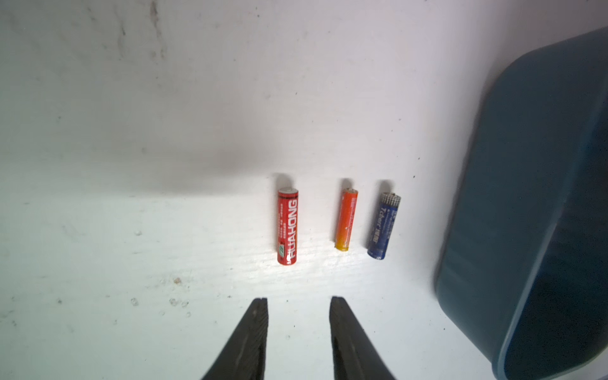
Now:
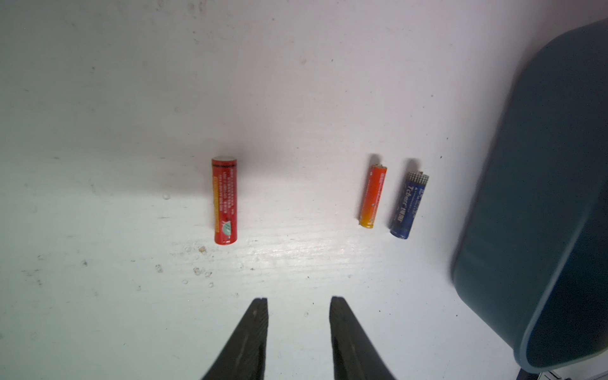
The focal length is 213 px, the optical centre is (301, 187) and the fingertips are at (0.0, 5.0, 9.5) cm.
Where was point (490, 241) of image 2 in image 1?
[467, 257]
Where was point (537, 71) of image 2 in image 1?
[501, 90]
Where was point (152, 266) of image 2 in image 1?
[127, 300]
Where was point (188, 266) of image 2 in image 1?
[164, 297]
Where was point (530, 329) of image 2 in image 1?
[507, 343]
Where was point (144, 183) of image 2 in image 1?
[116, 221]
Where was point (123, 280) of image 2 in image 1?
[98, 315]
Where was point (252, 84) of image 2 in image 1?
[218, 121]
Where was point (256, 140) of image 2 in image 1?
[226, 173]
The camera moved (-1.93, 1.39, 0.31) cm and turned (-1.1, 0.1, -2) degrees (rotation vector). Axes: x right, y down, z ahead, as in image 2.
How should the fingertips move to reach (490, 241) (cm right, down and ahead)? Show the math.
Match in image 1: (467, 257)
Lens distortion: small
Without the rotation = (467, 257) rotated by (1.1, -0.1, 2) degrees = (463, 258)
Parallax in x = 463 − 490 = -27 px
Pixels from centre = 463 − 301 = 162 px
Depth = (focal length × move right − pixels from centre × move ahead) ÷ parallax = (213 × (-1.93) − 162 × 0.31) ÷ (-27) = (-411.09 − 50.22) ÷ (-27) = -461.31 ÷ (-27) = 17.1 cm
Right of the camera ≈ 15.2 cm
Down from the camera ≈ 4.0 cm
Offset = (right, down, depth) − fingertips = (15.2, 4.0, 17.1) − (0.0, 5.0, 9.5) = (15.2, -1.0, 7.6) cm
Would the fingertips close on that exact spot? no
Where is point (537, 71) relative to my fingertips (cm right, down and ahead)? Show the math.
Match in image 1: (501, 90)
Lens distortion: small
Without the rotation = (501, 90) rotated by (1.1, -0.1, 2) degrees = (505, 92)
Parallax in x = 505 − 537 = -32 px
Pixels from centre = 505 − 301 = 204 px
Depth = (focal length × move right − pixels from centre × move ahead) ÷ parallax = (213 × (-1.93) − 204 × 0.31) ÷ (-32) = (-411.09 − 63.24) ÷ (-32) = -474.33 ÷ (-32) = 14.8 cm
Right of the camera ≈ 16.4 cm
Down from the camera ≈ -7.6 cm
Offset = (right, down, depth) − fingertips = (16.4, -7.6, 14.8) − (0.0, 5.0, 9.5) = (16.4, -12.6, 5.3) cm
Would the fingertips close on that exact spot? no
